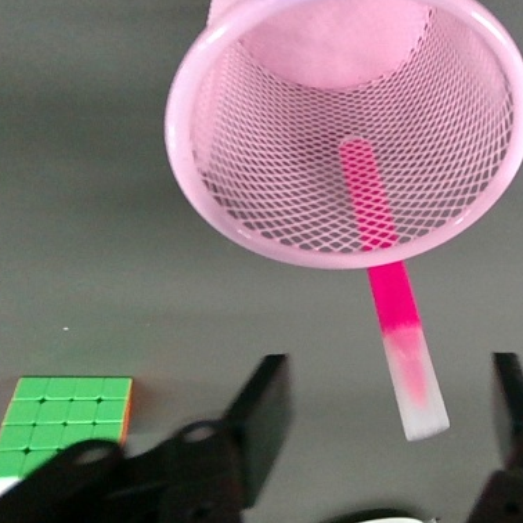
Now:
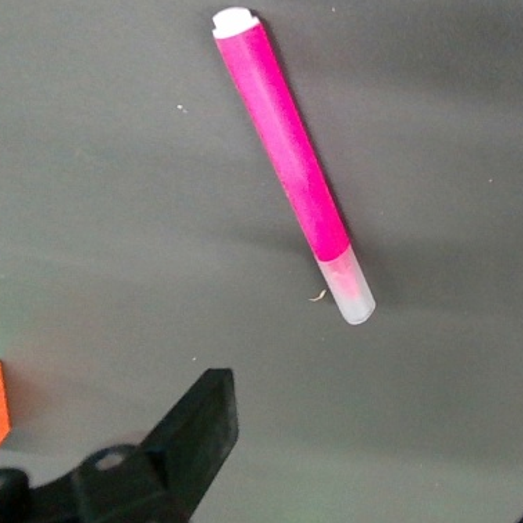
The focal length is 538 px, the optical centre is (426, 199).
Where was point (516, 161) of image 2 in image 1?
out of view
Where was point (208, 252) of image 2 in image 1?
[310, 290]
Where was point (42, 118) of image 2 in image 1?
[204, 227]
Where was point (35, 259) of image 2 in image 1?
[177, 311]
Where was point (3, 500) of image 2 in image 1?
on the gripper
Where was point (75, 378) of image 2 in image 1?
[190, 380]
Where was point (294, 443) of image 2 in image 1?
[349, 393]
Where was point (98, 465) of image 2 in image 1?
on the gripper
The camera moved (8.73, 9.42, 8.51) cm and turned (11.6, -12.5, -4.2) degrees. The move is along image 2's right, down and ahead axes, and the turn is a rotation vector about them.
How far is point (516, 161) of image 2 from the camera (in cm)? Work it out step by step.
Same point in image 1: out of view, so can't triangulate
Estimated depth ≈ 20.4 cm
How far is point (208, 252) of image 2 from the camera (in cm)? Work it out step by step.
Same point in image 1: (310, 290)
Lens distortion: small
Without the rotation = (310, 290) rotated by (-11.6, 12.5, 4.2) degrees = (416, 399)
Disparity in x = 416 − 208 = 208 px
Pixels from centre = 416 − 426 = -10 px
Depth = (focal length × move right − pixels from centre × move ahead) / disparity = (538 × 8.73 − (-10) × 8.51) / 208 = (4696.74 − (-85.1)) / 208 = 4781.84 / 208 = 23.0 cm
